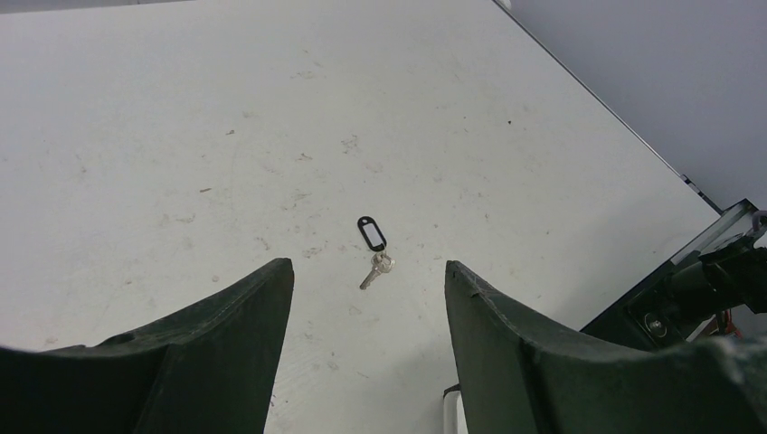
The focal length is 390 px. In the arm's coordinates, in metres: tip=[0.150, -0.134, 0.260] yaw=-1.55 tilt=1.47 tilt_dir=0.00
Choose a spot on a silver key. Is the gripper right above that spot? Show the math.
Silver key: at (382, 262)
Going straight down, the gripper lands at: (306, 388)
Gap right in the image: about 0.068 m
Gap up in the image: about 0.137 m
Image right, in the arm's axes = (cos(yaw), sin(yaw)) = (cos(-1.55), sin(-1.55)) = (0.021, -1.000)
Image up, in the arm's axes = (-sin(yaw), cos(yaw)) = (1.000, 0.021)
Move = gap right * image right + gap up * image up = 0.068 * (0.021, -1.000) + 0.137 * (1.000, 0.021) = (0.138, -0.065) m
New position = tip + move = (0.150, -0.134) + (0.138, -0.065) = (0.288, -0.199) m
Length of the move = sqrt(0.138^2 + (-0.065)^2) = 0.153 m
Lined up (within 0.02 m)? 0.153 >= 0.02, so no
